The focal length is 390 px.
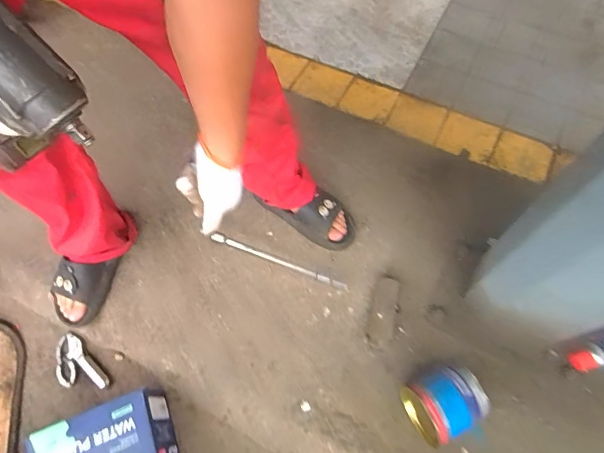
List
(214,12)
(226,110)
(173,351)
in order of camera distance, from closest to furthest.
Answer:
(214,12)
(226,110)
(173,351)

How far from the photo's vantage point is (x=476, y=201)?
972 mm

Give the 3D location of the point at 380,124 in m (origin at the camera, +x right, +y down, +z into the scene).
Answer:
(0.226, -0.292, 1.119)

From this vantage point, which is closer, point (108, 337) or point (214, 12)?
point (214, 12)

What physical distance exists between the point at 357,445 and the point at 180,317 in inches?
17.97

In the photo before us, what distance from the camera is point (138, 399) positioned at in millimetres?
769

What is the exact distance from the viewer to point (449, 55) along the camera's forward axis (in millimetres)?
1194

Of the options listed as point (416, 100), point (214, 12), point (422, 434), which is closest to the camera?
point (214, 12)

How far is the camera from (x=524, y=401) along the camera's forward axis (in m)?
0.76

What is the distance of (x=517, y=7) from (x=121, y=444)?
1.60 metres

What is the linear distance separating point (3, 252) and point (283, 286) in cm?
70.6

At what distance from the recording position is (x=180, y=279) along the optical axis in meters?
0.94

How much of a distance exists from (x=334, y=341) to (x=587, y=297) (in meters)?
0.48

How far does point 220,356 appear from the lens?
851mm

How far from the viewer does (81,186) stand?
0.77m

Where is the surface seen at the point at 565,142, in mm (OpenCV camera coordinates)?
(711, -227, 1017)

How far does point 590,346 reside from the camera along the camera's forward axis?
2.478 ft

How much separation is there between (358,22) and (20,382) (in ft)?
4.49

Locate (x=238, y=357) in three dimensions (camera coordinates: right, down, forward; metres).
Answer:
(-0.132, 0.277, 0.842)

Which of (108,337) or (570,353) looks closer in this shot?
(570,353)

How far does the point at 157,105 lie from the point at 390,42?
74.1 cm

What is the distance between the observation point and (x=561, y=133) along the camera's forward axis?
40.95 inches
